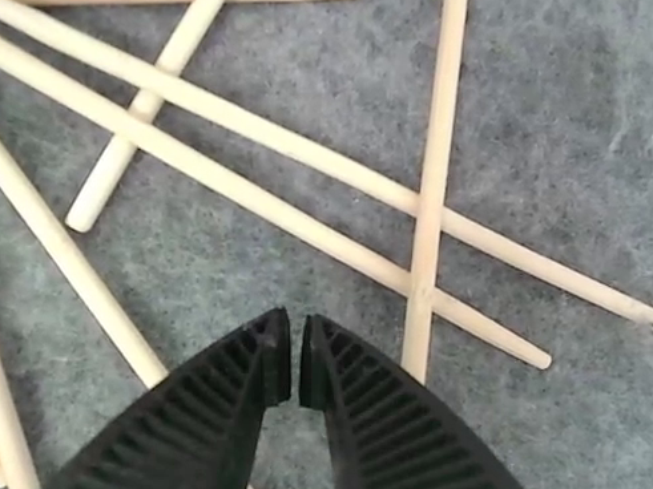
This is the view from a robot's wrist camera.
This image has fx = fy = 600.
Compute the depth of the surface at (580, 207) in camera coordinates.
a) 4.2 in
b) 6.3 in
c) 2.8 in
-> b
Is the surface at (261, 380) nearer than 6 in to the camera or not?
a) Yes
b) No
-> a
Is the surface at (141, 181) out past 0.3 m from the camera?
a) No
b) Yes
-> a
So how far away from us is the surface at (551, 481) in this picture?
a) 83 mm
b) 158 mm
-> b
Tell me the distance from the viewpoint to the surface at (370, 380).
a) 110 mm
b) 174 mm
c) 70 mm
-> a
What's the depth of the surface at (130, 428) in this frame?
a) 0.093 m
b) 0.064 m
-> a
